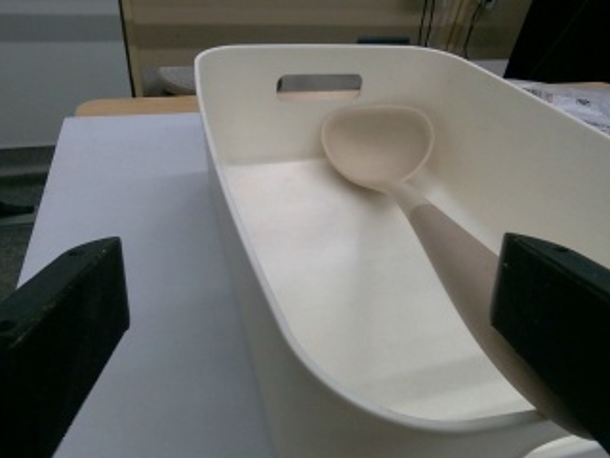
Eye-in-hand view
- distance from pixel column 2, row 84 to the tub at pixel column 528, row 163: 55.9 inches
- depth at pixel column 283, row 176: 13.0 inches
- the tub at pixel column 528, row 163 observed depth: 10.7 inches
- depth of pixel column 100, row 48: 46.5 inches
